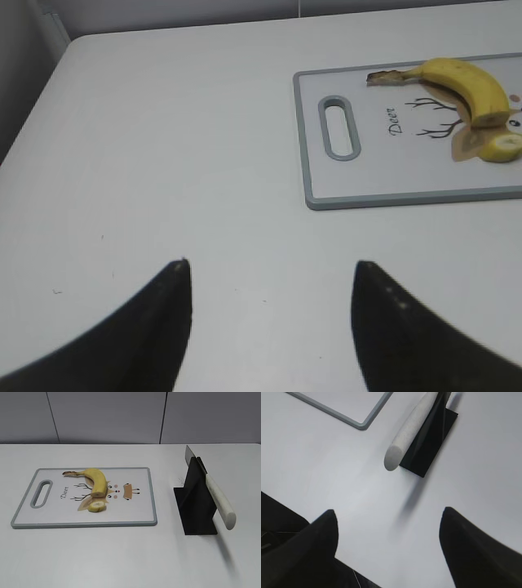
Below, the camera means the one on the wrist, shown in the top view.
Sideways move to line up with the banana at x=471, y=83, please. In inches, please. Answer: Roughly 9.1 inches right.
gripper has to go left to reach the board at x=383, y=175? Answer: nope
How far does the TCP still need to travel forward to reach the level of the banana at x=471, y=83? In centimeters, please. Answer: Looks like 37.0 centimeters.
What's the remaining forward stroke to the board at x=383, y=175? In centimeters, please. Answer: It's 29.8 centimeters.
